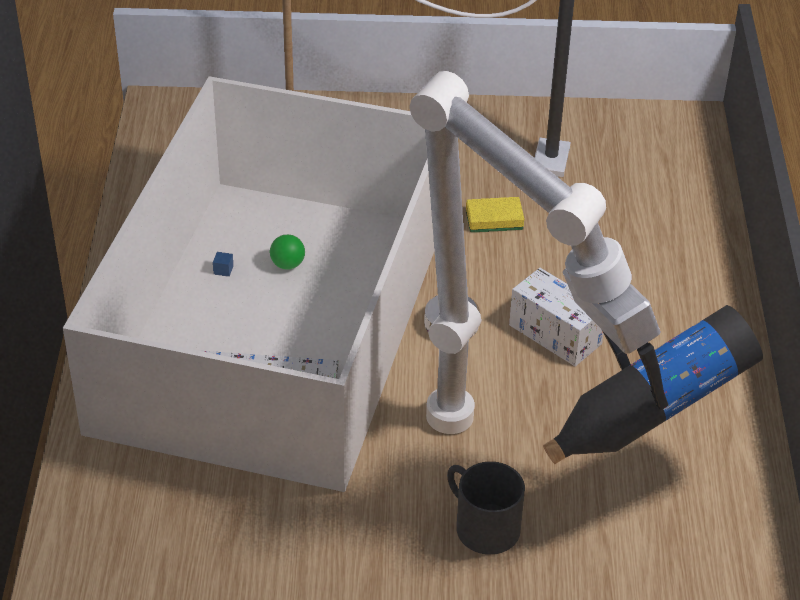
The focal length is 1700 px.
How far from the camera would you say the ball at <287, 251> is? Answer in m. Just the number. 2.70
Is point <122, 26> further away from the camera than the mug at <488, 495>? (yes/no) yes
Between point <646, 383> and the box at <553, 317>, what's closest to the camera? point <646, 383>
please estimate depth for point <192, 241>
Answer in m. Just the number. 2.78
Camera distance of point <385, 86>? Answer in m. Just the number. 3.08
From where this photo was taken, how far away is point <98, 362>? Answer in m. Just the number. 2.35
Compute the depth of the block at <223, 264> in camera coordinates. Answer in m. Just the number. 2.71
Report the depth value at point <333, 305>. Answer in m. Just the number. 2.68
